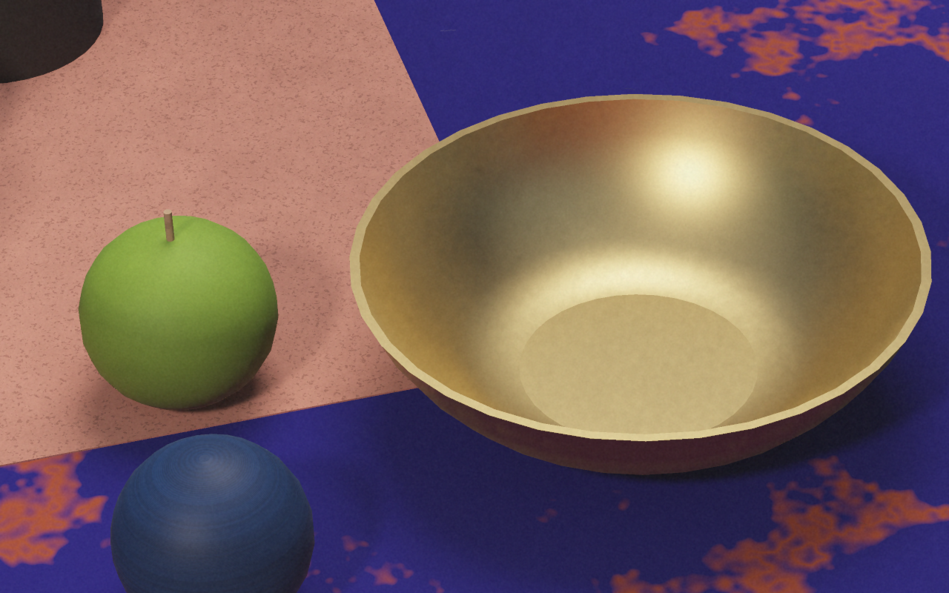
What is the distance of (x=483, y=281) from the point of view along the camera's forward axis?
0.940 metres

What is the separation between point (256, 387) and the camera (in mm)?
921

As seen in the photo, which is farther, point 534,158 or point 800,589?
point 534,158

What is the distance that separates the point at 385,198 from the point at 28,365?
12.5cm

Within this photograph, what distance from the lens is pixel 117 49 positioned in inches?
42.52

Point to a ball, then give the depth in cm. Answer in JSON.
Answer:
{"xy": [212, 521], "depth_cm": 79.7}

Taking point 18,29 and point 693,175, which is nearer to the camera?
point 693,175

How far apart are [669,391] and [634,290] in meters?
0.052

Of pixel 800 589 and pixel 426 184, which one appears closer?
pixel 800 589

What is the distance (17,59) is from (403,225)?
20.5cm

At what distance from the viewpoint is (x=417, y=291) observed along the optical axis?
3.016ft

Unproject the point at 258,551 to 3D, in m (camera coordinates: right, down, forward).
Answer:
(-0.058, 0.069, 0.801)

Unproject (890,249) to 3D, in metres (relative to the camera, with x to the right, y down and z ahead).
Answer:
(0.128, -0.014, 0.908)

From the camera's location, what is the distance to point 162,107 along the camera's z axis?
1048mm

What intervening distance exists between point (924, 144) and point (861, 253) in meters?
0.111

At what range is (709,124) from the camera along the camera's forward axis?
0.956m

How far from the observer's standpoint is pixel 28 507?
880mm

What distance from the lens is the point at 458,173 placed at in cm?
94.4
